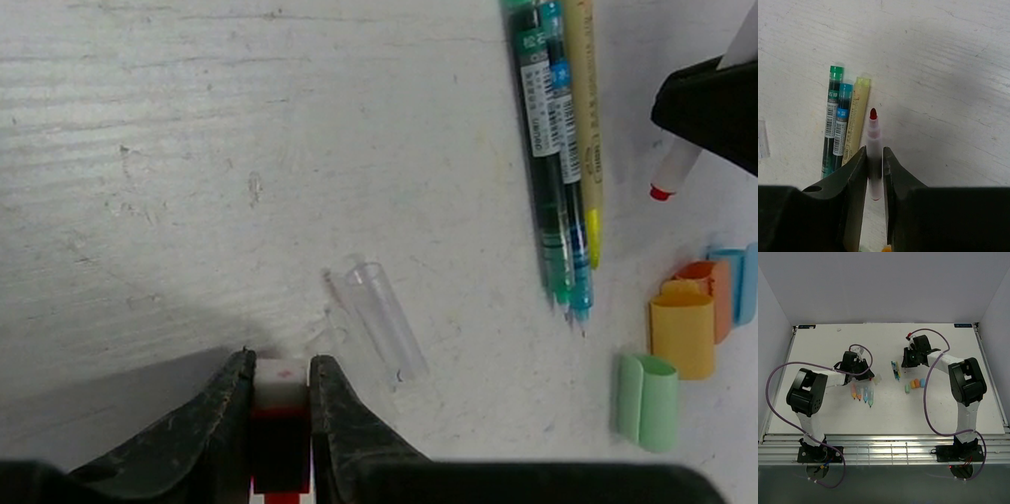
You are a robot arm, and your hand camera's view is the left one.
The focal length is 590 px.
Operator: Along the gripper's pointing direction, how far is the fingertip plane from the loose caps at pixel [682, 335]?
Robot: about 72mm
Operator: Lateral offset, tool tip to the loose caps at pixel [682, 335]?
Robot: right by 173mm
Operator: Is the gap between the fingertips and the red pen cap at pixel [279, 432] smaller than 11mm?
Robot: nope
